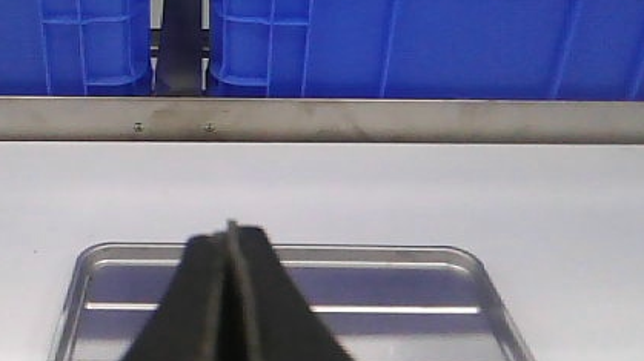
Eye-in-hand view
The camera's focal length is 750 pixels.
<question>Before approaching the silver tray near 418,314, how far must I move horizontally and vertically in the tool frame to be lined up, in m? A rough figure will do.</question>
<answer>right: 0.11 meters, then down: 0.19 meters</answer>
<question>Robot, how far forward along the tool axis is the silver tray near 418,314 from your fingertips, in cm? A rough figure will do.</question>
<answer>about 24 centimeters</answer>
